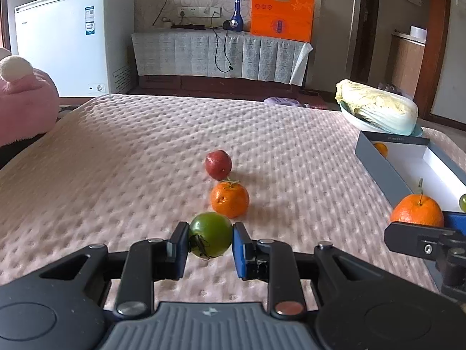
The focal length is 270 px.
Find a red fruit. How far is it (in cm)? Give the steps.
Location: (218, 162)
Edges: (206, 170), (231, 160)
Apparent span = sqrt((231 - 206)^2 + (170 - 160)^2) = 27 px
Real span ≈ 3.2 cm
Distance = focal length * real span / apparent span = 270 * 3.2 / 27 = 32.0 cm
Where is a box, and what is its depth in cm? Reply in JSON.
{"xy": [282, 9], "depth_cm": 145.2}
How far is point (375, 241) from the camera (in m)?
0.240
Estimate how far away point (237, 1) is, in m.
1.702
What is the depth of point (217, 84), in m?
1.801
